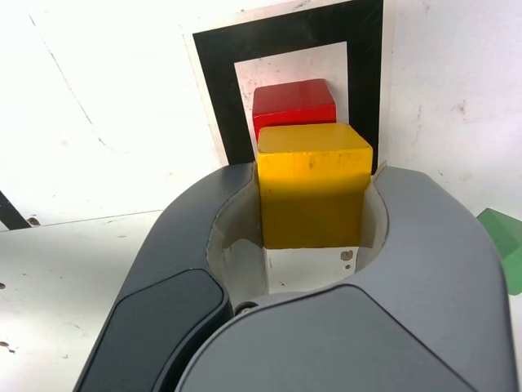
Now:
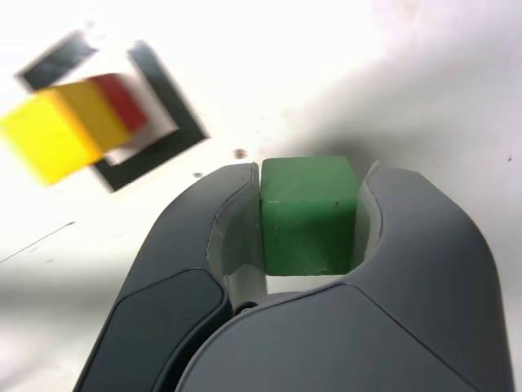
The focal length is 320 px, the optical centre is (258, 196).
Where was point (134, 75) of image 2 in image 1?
[342, 87]
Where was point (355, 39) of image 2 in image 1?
out of view
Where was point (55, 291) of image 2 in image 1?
[112, 264]
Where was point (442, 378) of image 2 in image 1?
on the gripper
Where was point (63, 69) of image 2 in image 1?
[260, 48]
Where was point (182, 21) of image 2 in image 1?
[434, 52]
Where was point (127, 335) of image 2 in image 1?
on the gripper
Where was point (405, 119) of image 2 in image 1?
out of view
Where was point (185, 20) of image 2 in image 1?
[438, 53]
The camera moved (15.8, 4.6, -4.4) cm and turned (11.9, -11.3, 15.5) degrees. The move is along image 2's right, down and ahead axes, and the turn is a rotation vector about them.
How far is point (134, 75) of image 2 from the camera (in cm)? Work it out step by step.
In image 1: (342, 87)
Lens distortion: small
With the camera's turn undone = (342, 87) rotated by (-11.9, 11.3, -15.5) degrees = (382, 125)
Disparity in x = 382 − 134 = 248 px
Pixels from centre = 382 − 258 = 124 px
Depth = (focal length × move right − pixels from centre × move ahead) ÷ disparity = (320 × 15.8 − 124 × (-4.4)) ÷ 248 = (5056 − (-545.6)) ÷ 248 = 5601.6 ÷ 248 = 22.6 cm
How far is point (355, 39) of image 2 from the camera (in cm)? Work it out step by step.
In image 1: out of view, so can't triangulate
Estimated depth ≈ 20.9 cm
